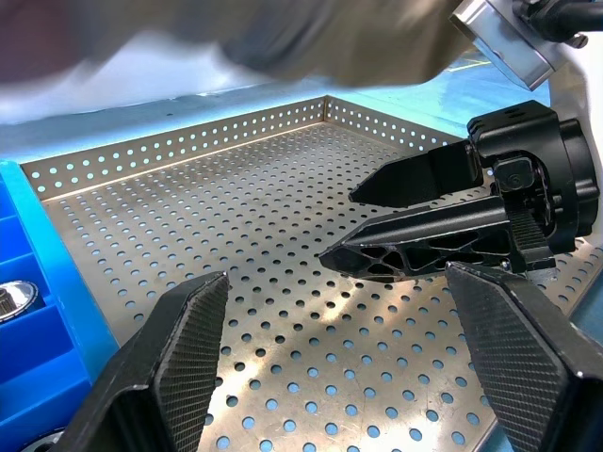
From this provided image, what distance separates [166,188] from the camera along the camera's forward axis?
0.395 meters

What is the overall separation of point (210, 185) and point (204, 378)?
1.120 feet

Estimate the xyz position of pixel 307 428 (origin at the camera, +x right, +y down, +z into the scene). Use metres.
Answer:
(0.002, 0.107, 0.197)

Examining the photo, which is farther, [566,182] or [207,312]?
[566,182]

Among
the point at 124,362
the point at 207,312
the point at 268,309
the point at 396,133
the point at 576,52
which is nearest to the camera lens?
the point at 124,362

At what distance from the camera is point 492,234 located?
0.132 meters

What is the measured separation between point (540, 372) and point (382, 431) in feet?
0.508

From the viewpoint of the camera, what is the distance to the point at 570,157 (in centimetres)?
13.5

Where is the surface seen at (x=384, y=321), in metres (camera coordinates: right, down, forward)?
(0.056, 0.065, 0.257)

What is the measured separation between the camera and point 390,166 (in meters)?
0.210

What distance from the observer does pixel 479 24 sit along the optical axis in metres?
0.131

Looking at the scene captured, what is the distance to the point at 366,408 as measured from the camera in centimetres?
20.7

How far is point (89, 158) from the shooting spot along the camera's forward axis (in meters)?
0.395

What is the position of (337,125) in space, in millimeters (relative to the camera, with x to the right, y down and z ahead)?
(52, -158, 571)

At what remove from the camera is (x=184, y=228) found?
341 mm

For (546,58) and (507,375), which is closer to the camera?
(507,375)

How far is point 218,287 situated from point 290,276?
19.4cm

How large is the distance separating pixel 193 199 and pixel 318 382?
0.776 feet

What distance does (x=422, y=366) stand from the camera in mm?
228

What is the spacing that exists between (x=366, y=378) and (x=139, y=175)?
33.2 cm

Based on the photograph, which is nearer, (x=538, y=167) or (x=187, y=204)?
(x=538, y=167)

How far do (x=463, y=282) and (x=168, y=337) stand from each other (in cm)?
7.4

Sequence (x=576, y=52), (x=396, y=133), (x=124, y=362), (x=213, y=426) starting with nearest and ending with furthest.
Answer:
(x=124, y=362) < (x=576, y=52) < (x=213, y=426) < (x=396, y=133)
